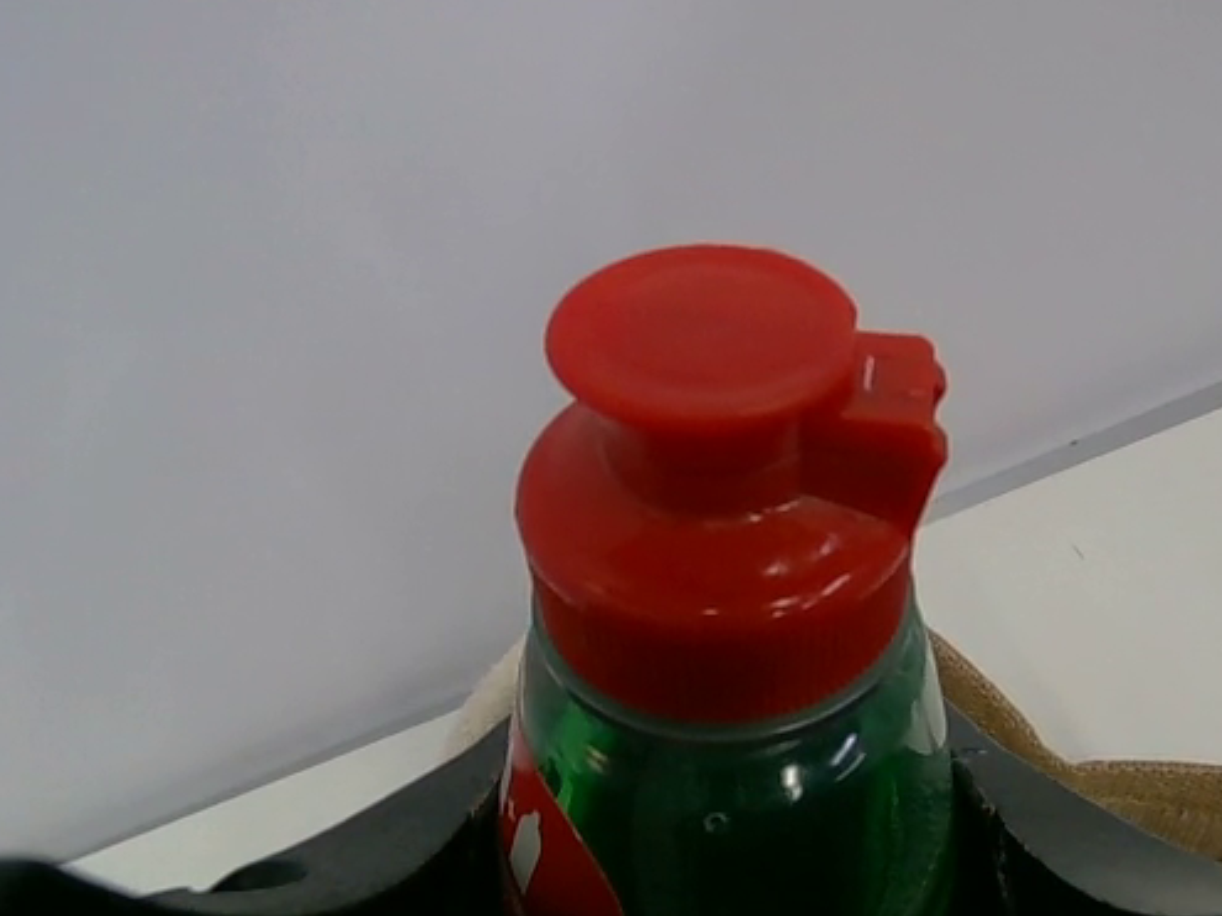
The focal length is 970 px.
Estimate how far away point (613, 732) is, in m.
0.085
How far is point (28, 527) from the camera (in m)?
0.314
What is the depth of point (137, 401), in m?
0.298
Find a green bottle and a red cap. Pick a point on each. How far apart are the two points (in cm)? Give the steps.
Green bottle: at (727, 853), depth ≈ 8.4 cm
Red cap: at (727, 490), depth ≈ 7.8 cm
Difference in the image plane ≈ 3.1 cm
Depth difference = 8.4 - 7.8 = 0.6 cm
Straight-line distance = sqrt(difference in the image plane^2 + depth difference^2) = sqrt(3.1^2 + 0.6^2) = 3.2 cm
